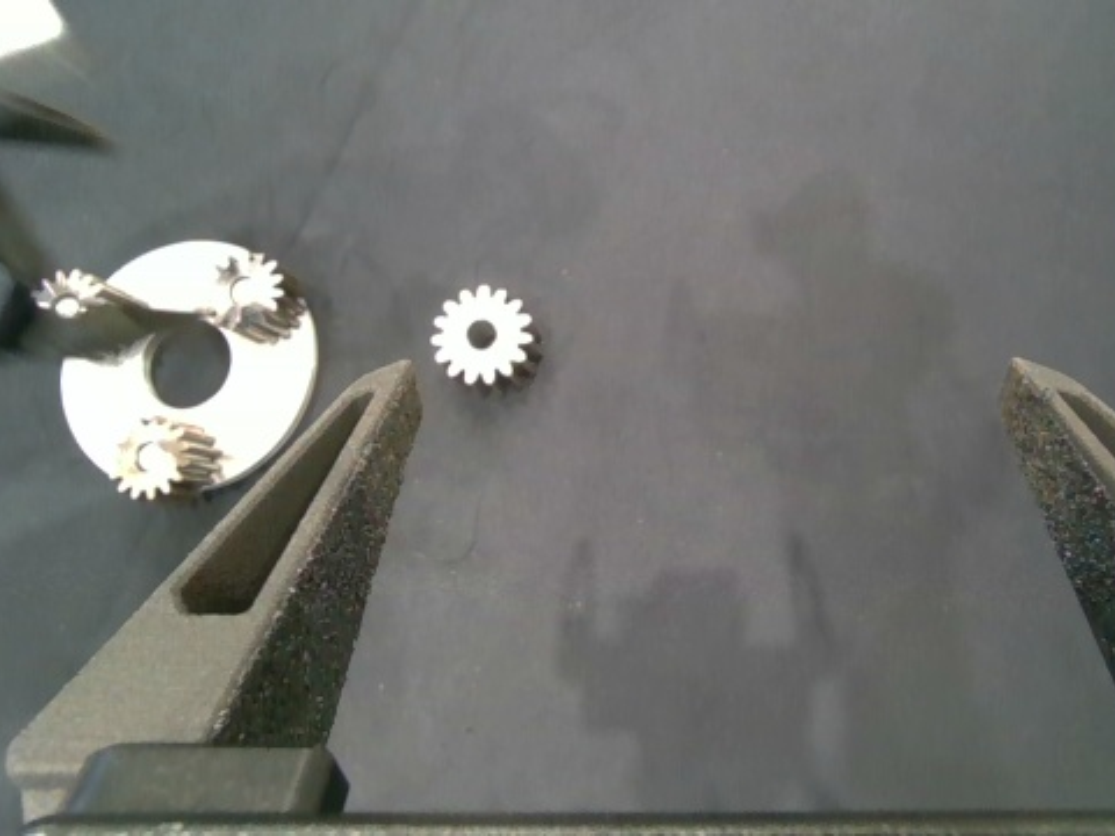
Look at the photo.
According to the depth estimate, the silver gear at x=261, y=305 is 38.8 cm from the camera.
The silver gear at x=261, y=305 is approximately 4.5 cm in width.
